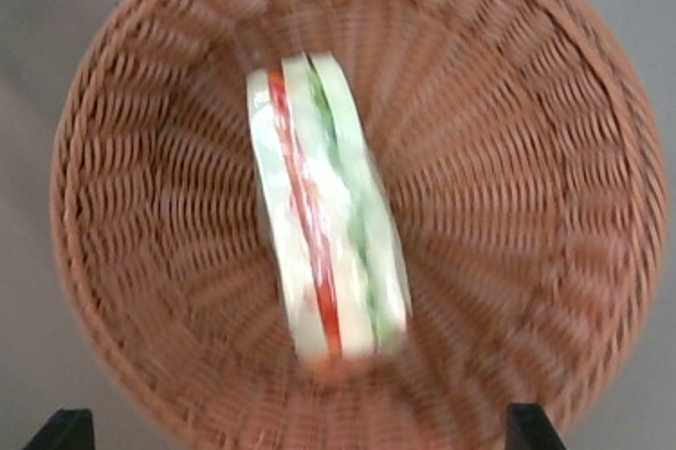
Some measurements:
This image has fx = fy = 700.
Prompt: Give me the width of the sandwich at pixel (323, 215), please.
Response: 5.5 cm

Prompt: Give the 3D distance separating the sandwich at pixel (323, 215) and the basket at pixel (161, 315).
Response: 13.5 cm

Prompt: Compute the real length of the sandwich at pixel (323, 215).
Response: 15.0 cm

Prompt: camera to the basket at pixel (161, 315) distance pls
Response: 39.0 cm

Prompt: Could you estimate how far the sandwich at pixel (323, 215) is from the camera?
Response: 31.5 cm

